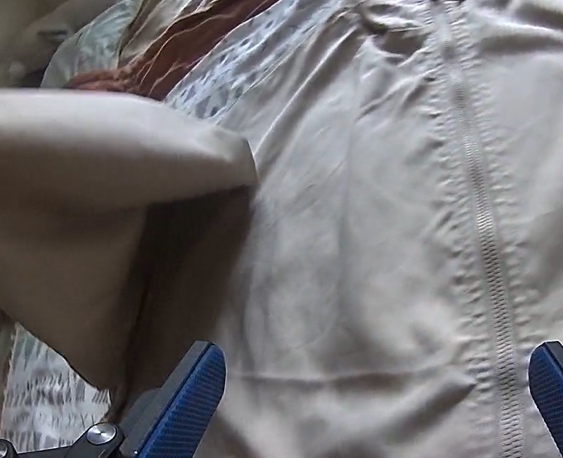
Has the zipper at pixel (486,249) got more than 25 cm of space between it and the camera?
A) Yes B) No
B
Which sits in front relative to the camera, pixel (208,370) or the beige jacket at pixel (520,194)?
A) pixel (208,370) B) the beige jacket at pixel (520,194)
A
